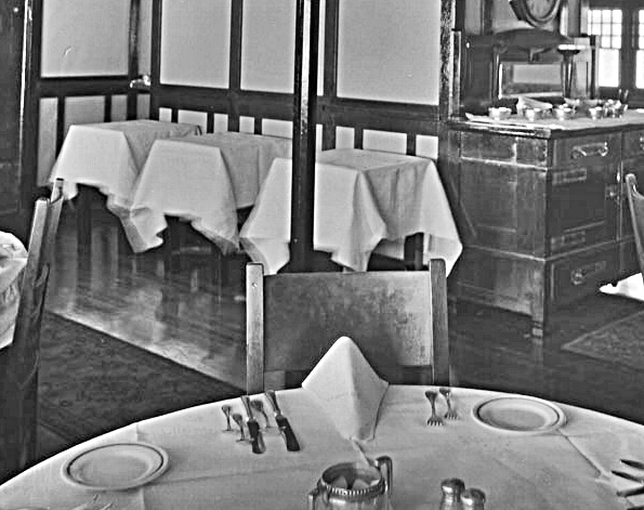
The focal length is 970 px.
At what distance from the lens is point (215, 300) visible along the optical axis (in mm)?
4808

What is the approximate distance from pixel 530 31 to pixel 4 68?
2.89m

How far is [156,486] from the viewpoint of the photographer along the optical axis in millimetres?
1363

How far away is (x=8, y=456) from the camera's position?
279cm

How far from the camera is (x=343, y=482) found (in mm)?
1234

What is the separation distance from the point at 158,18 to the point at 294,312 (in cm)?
447

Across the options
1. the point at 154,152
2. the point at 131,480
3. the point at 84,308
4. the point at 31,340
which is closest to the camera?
the point at 131,480

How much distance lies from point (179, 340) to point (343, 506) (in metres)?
3.04

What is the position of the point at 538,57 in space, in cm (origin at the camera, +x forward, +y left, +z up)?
(563, -129, 117)

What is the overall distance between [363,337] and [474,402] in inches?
14.6

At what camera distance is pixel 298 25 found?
155 inches

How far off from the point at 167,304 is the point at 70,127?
136cm

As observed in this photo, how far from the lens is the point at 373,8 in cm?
539

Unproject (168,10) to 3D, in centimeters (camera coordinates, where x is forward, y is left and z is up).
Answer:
(604, 97, 154)

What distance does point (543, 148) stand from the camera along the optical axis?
4592mm

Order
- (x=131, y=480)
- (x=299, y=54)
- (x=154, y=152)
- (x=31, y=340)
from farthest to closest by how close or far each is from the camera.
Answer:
(x=154, y=152) → (x=299, y=54) → (x=31, y=340) → (x=131, y=480)

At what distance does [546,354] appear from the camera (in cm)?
412

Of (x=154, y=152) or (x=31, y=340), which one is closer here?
(x=31, y=340)

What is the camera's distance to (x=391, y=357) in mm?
2026

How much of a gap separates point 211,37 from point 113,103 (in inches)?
30.8

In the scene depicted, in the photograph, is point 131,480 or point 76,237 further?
point 76,237

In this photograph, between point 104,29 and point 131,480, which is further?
point 104,29

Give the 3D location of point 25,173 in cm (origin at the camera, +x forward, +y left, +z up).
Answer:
(489, 149, 41)
